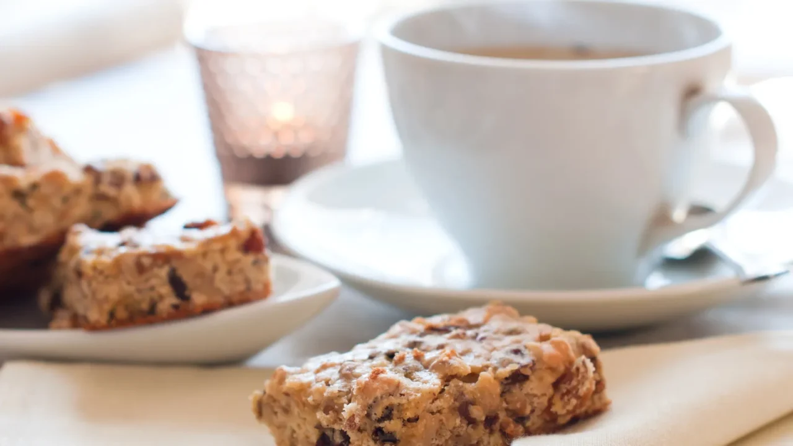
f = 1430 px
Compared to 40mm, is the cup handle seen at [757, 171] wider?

no

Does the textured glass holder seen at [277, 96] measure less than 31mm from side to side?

no

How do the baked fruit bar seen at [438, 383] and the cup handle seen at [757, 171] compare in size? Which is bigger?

the baked fruit bar

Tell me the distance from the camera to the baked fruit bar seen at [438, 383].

307mm

